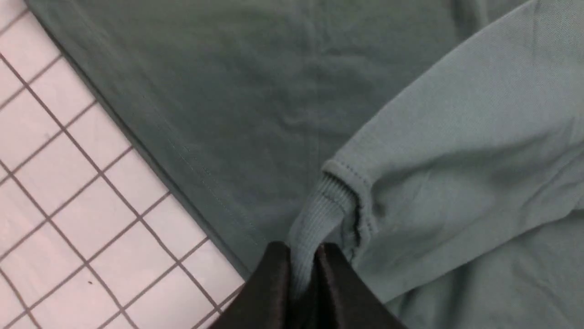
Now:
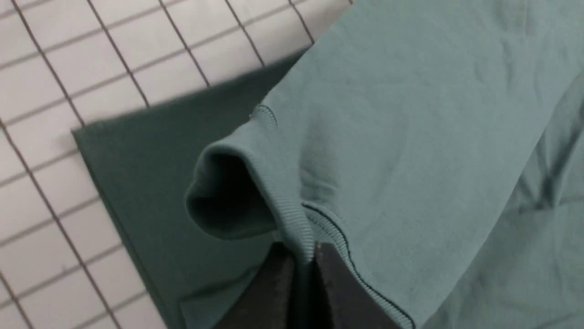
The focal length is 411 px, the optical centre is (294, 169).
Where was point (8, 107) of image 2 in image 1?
out of view
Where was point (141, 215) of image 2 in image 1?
[96, 59]
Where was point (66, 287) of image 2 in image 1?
[46, 145]
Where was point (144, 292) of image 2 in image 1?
[120, 137]
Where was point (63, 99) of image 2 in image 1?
out of view
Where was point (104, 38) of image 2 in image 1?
out of view
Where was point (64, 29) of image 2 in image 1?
out of view
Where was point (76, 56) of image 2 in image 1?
out of view
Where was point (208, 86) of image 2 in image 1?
out of view
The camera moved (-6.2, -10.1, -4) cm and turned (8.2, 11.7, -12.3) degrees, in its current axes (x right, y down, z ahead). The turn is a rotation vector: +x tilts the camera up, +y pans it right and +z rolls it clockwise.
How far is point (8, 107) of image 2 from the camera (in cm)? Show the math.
Same point in image 1: out of view, so can't triangulate
Depth ≈ 29.0 cm
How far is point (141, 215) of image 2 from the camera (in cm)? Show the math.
Same point in image 1: (96, 59)
Lens distortion: small
Without the rotation = (96, 59) rotated by (-8.2, -11.7, 12.3) degrees = (16, 58)
Parallax in y = 58 - 215 = -157 px
Pixels from centre = 58 - 169 = -111 px
Depth = (focal length · move down - pixels from centre · move ahead) / parallax = (411 · (-10.1) - (-111) · (-4)) / (-157) = (-4151.1 - 444) / (-157) = -4595.1 / (-157) = 29.3 cm
